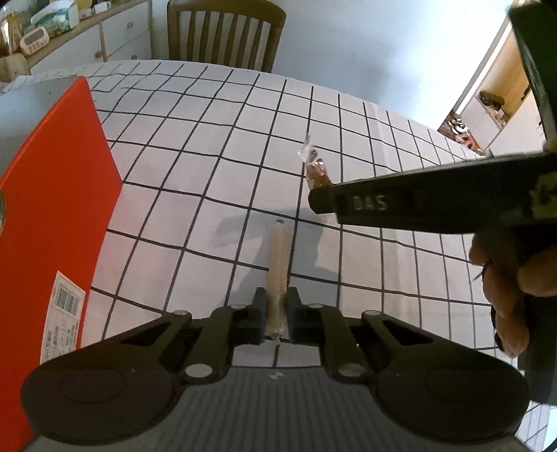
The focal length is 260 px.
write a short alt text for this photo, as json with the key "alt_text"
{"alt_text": "two black gripper-like devices over a white grid-patterned table, with a thin pale stick and a red-orange box"}
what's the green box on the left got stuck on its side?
the box is red-orange rather than green, and it has a white barcode label on its side.
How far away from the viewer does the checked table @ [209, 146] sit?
222mm.
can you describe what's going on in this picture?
a black gripper reaches in from the bottom of the view over a white table with dark grid lines, with a thin pale stick-like thing near its jaws. another black device comes in from the right, and a red-orange box with a barcode label stands on the left. behind the table there's a wooden chair back and a sideboard with some clutter on it.
